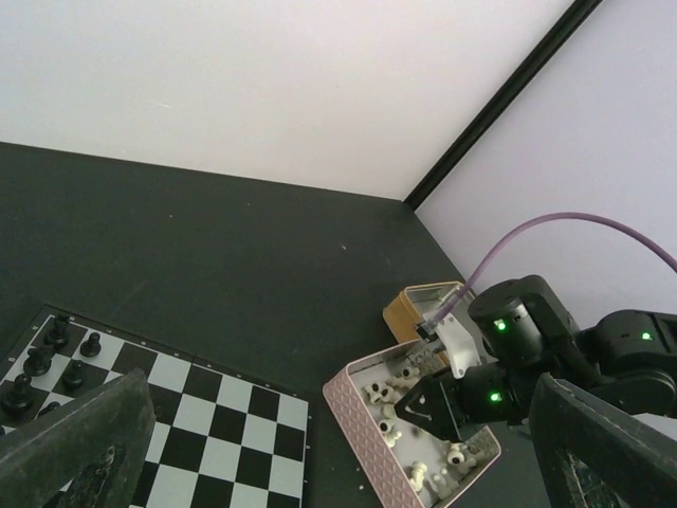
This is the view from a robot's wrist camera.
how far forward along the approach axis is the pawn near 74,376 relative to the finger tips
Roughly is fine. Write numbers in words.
eighteen centimetres
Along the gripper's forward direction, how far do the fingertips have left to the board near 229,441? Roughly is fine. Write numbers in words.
nineteen centimetres
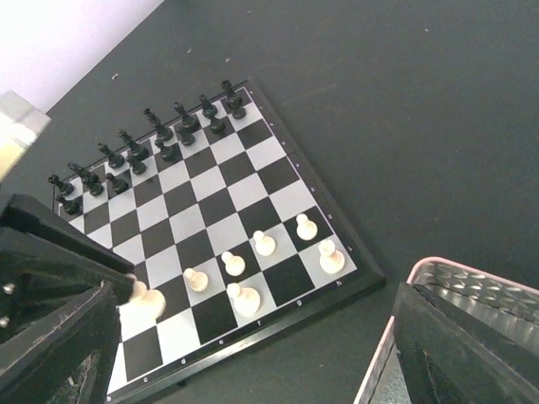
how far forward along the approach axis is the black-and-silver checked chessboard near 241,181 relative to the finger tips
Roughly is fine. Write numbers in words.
twenty-four centimetres
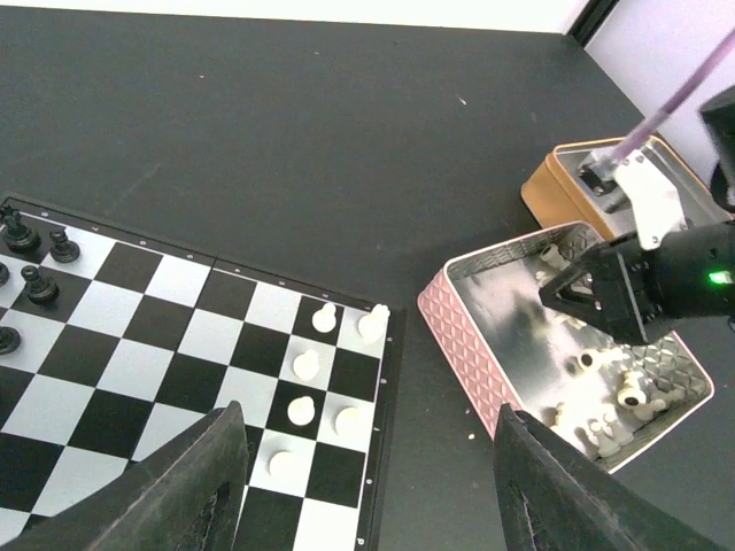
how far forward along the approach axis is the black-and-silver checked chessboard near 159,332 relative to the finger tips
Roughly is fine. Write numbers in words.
sixteen centimetres
